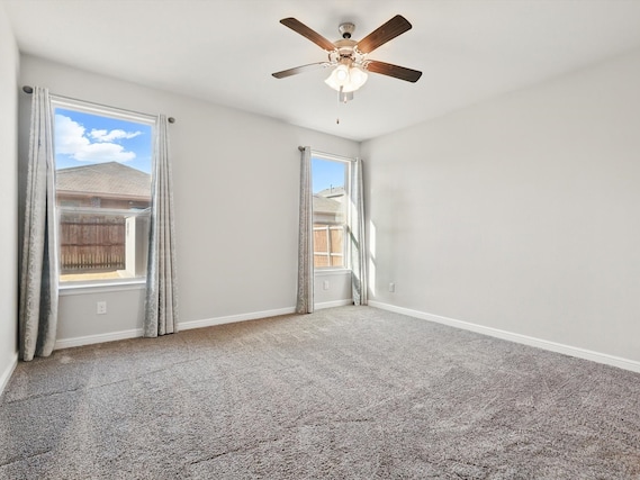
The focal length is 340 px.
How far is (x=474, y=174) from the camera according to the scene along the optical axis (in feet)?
12.2

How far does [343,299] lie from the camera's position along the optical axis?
509cm

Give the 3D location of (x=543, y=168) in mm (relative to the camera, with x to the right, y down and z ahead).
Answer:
(2147, -690, 3116)

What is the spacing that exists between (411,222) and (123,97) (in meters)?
3.52

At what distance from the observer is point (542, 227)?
3129 millimetres

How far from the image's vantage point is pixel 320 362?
110 inches

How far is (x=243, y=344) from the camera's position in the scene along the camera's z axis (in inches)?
128

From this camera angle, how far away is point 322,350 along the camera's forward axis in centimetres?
309

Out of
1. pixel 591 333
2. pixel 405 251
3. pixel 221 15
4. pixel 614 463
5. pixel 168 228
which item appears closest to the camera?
pixel 614 463

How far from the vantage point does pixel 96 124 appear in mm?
3399

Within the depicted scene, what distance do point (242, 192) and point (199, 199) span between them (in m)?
0.52

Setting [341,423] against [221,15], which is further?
[221,15]

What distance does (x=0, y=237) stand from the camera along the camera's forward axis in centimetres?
232

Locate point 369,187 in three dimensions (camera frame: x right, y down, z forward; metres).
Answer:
(0.76, -0.81, 5.08)

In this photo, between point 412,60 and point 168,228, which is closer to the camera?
point 412,60

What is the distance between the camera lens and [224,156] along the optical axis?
400cm

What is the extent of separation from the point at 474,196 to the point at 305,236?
214 centimetres

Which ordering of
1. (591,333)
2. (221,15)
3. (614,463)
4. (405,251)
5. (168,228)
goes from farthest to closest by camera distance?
(405,251)
(168,228)
(591,333)
(221,15)
(614,463)

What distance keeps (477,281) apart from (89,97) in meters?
4.33

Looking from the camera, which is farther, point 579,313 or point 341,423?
point 579,313

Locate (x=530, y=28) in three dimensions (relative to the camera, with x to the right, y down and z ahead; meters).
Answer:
(1.52, -1.53, 2.36)

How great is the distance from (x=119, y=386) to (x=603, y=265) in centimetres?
386

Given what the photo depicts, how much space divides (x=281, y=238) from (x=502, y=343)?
280 cm
